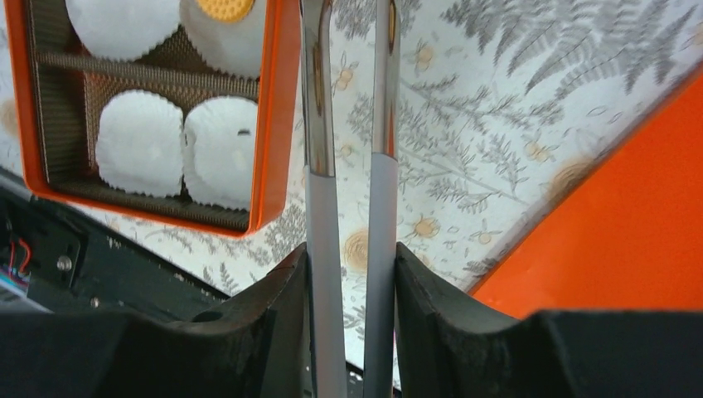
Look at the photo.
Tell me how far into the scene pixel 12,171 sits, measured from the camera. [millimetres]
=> Close to 357 mm.
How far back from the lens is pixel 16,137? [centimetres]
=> About 34.6 cm.
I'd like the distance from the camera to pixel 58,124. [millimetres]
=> It's about 296 mm away.
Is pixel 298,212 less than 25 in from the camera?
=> Yes
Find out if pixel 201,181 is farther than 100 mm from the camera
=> Yes
